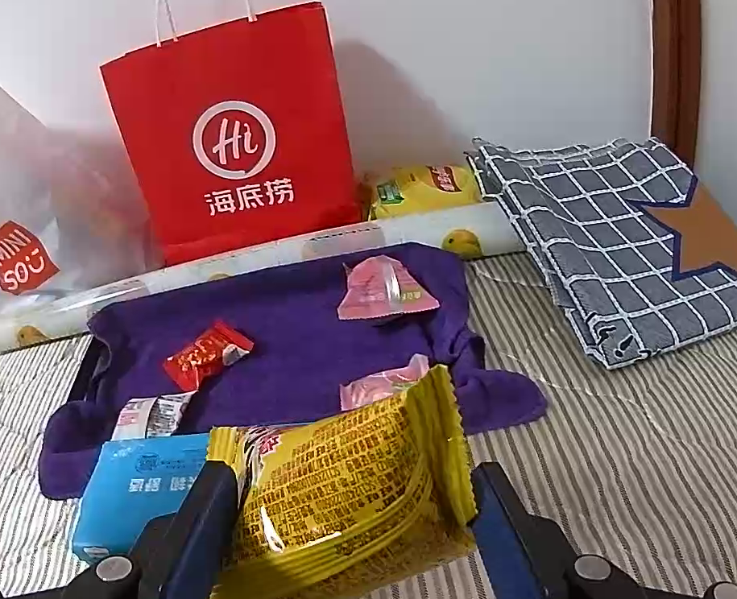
Q: Verify: point column 267, row 576 has smaller depth from the camera than point column 190, row 578.
(1) Yes
(2) No
A: 2
Q: So is point column 552, row 503 further from the camera than 22 cm, would you say?
(1) No
(2) Yes
A: 2
Q: Point column 622, row 584 and point column 735, row 459: which of them is farther from the lens?
(1) point column 735, row 459
(2) point column 622, row 584
A: 1
Q: What's the depth to point column 701, row 92?
(1) 14.0 cm
(2) 34.2 cm
(3) 53.5 cm
(4) 21.8 cm
A: 3
Q: For this image, determine the depth of point column 117, row 188.
(1) 53.7 cm
(2) 28.9 cm
A: 1
